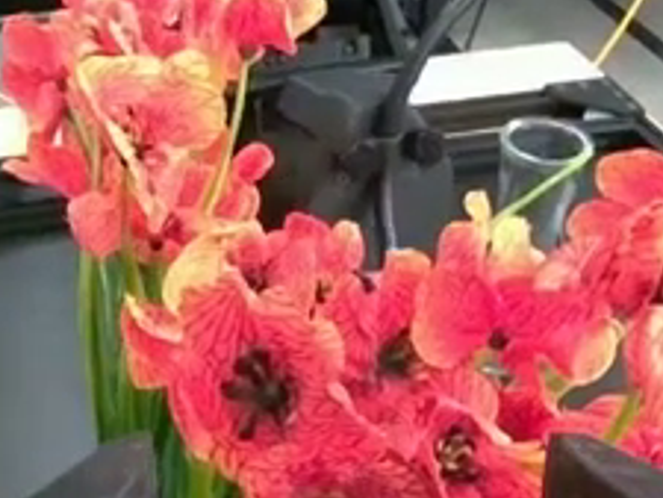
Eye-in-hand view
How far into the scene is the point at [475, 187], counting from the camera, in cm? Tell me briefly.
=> The camera sees the point at [475, 187] at a depth of 71.6 cm.
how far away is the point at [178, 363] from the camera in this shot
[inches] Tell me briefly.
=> Measured from the camera, the point at [178, 363] is 5.7 in away.
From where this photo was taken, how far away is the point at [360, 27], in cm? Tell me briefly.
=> The range from the camera to the point at [360, 27] is 39.1 cm.
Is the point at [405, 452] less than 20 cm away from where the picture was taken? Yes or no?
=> Yes.
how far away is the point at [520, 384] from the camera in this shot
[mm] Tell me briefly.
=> From the viewpoint of this photo, the point at [520, 384] is 155 mm away.
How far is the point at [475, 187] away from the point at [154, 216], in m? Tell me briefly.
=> The point at [154, 216] lies at a distance from the point at [475, 187] of about 0.557 m.
